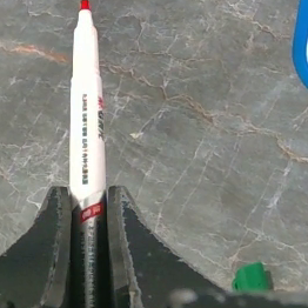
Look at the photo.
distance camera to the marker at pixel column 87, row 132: 15 cm.
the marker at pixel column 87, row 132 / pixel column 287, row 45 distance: 15 cm.
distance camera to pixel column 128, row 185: 26 cm.
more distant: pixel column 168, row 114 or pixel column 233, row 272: Pixel column 168, row 114.
